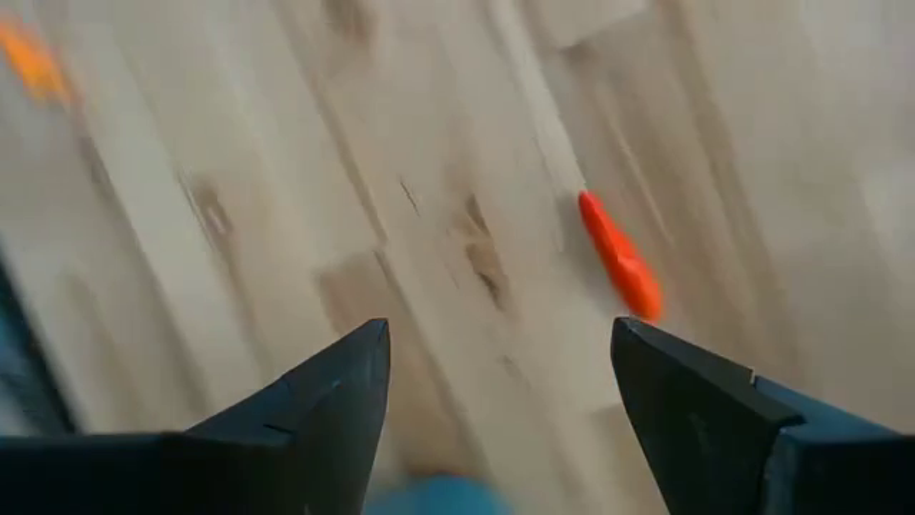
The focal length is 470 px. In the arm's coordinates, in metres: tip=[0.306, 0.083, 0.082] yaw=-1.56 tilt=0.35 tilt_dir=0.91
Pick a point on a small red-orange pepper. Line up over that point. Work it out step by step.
Small red-orange pepper: pixel (619, 256)
Going straight down, the gripper lands at: (551, 273)
Error right in the image: about 0.027 m
Error up in the image: about 0.009 m
Image right, in the arm's axes = (cos(yaw), sin(yaw)) = (cos(-1.56), sin(-1.56)) = (0.011, -1.000)
Image up, in the arm's axes = (-sin(yaw), cos(yaw)) = (1.000, 0.011)
Move = error right * image right + error up * image up = 0.027 * (0.011, -1.000) + 0.009 * (1.000, 0.011) = (0.009, -0.027) m
Target = tip + move = (0.306, 0.083) + (0.009, -0.027) = (0.315, 0.056) m
Length of the move = sqrt(0.009^2 + (-0.027)^2) = 0.028 m
Lined up already (within 0.02 m)? 0.028 >= 0.02, so no
